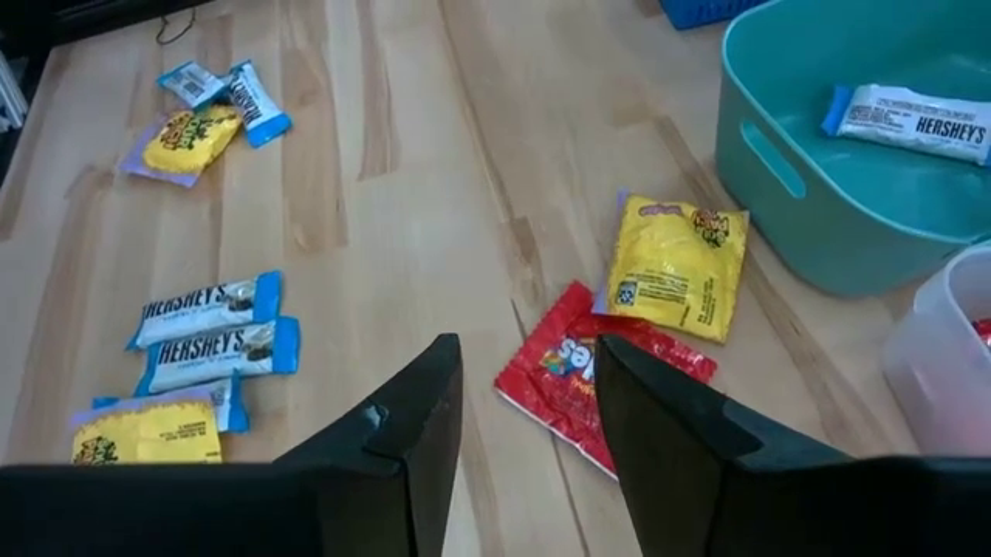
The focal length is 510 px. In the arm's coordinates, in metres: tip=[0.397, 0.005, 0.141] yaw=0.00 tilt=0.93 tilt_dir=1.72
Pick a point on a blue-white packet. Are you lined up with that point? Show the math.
Blue-white packet: pixel (906, 121)
Where the gripper would land if lowered straight down: (575, 482)
Error right in the picture ≈ 0.195 m
Error up in the picture ≈ 0.175 m
Picture right, in the arm's axes = (cos(yaw), sin(yaw)) = (cos(0.00), sin(0.00)) = (1.000, 0.000)
Picture up, in the arm's axes = (-sin(yaw), cos(yaw)) = (0.000, 1.000)
Move = error right * picture right + error up * picture up = 0.195 * (1.000, 0.000) + 0.175 * (0.000, 1.000) = (0.195, 0.175) m
Goal = tip + move = (0.397, 0.005) + (0.195, 0.175) = (0.592, 0.180) m
Length of the move = sqrt(0.195^2 + 0.175^2) = 0.262 m
Lined up (within 0.02 m)? 0.262 >= 0.02, so no
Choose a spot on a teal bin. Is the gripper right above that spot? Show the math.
Teal bin: pixel (805, 203)
Where the gripper would land if lowered straight down: (575, 482)
Error right in the picture ≈ 0.109 m
Error up in the picture ≈ 0.098 m
Picture right, in the arm's axes = (cos(yaw), sin(yaw)) = (cos(0.00), sin(0.00)) = (1.000, 0.000)
Picture up, in the arm's axes = (-sin(yaw), cos(yaw)) = (0.000, 1.000)
Move = error right * picture right + error up * picture up = 0.109 * (1.000, 0.000) + 0.098 * (0.000, 1.000) = (0.109, 0.098) m
Goal = tip + move = (0.397, 0.005) + (0.109, 0.098) = (0.506, 0.103) m
Length of the move = sqrt(0.109^2 + 0.098^2) = 0.147 m
Lined up (within 0.02 m)? 0.147 >= 0.02, so no
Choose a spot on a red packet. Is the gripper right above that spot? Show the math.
Red packet: pixel (545, 378)
Where the gripper would land if lowered straight down: (575, 482)
Error right in the picture ≈ -0.010 m
Error up in the picture ≈ 0.048 m
Picture right, in the arm's axes = (cos(yaw), sin(yaw)) = (cos(0.00), sin(0.00)) = (1.000, 0.000)
Picture up, in the arm's axes = (-sin(yaw), cos(yaw)) = (0.000, 1.000)
Move = error right * picture right + error up * picture up = -0.010 * (1.000, 0.000) + 0.048 * (0.000, 1.000) = (-0.010, 0.048) m
Goal = tip + move = (0.397, 0.005) + (-0.010, 0.048) = (0.387, 0.053) m
Length of the move = sqrt((-0.010)^2 + 0.048^2) = 0.049 m
Lined up (within 0.02 m)? 0.049 >= 0.02, so no
